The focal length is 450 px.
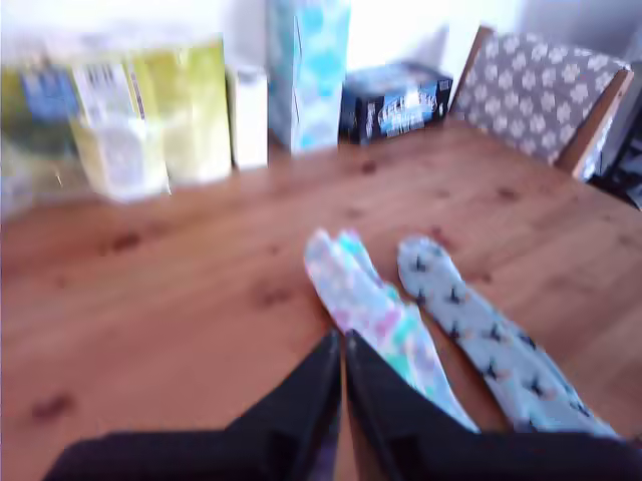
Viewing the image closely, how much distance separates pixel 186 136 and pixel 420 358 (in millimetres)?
459

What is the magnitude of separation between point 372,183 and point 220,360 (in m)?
0.402

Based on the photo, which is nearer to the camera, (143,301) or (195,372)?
(195,372)

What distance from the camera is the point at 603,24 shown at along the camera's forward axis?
4.580ft

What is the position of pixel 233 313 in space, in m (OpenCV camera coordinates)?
(-0.106, 0.075, 0.507)

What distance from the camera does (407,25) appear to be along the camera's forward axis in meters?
0.959

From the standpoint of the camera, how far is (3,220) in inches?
23.81

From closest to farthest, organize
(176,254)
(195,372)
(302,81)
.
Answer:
(195,372) → (176,254) → (302,81)

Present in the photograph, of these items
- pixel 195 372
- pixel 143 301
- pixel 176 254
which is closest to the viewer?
pixel 195 372

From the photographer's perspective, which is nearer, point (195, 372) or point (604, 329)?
point (195, 372)

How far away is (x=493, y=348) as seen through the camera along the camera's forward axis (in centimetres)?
45.9

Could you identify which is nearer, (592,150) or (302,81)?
(302,81)

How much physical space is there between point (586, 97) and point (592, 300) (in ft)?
1.432

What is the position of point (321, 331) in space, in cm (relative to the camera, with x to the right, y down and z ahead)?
(-0.7, 9.3, 49.5)

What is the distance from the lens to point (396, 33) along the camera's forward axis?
95.3cm

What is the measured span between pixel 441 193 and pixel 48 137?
1.868ft

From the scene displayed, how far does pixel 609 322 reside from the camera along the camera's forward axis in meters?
0.537

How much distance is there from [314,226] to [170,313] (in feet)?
0.763

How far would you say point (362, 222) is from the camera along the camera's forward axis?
0.658 metres

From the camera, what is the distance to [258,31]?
753mm

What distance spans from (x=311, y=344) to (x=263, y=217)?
236 mm

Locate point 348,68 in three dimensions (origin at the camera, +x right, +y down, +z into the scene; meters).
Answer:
(0.042, -0.362, 0.926)

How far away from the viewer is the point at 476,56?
986 mm
